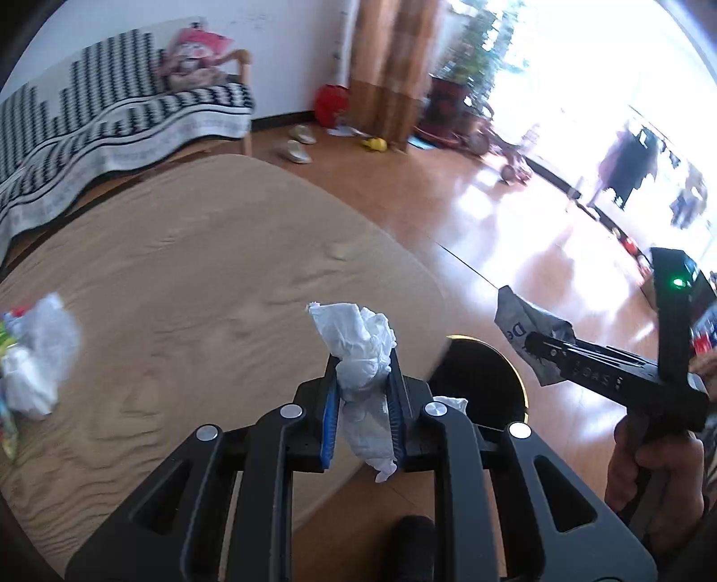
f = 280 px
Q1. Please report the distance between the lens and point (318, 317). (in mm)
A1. 121 millimeters

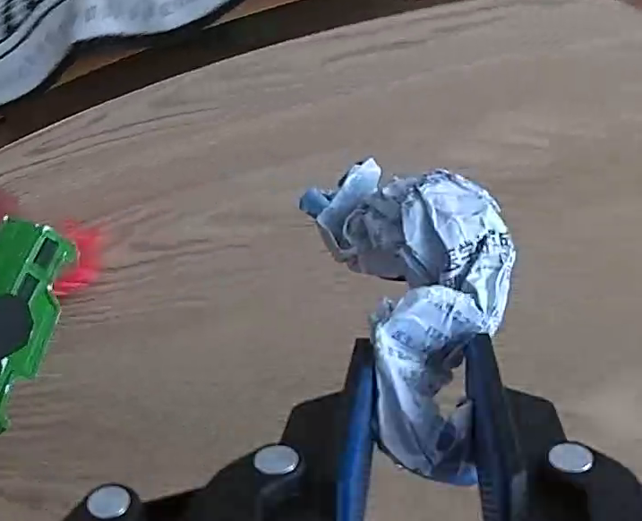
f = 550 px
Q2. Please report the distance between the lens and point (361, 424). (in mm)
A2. 92 millimeters

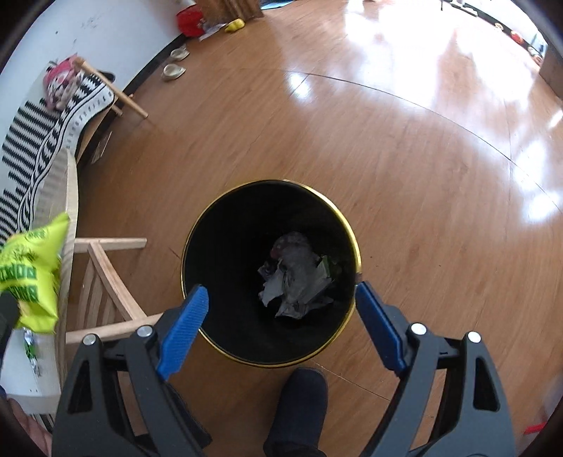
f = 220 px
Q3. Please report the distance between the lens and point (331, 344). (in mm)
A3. 436 millimeters

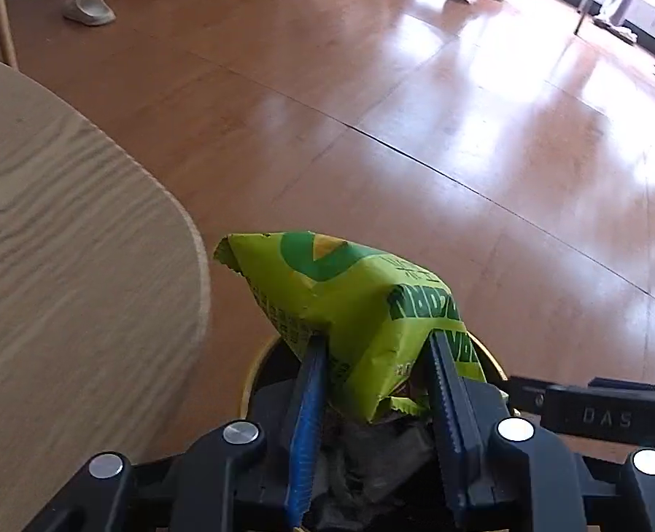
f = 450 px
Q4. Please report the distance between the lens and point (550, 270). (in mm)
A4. 831 millimeters

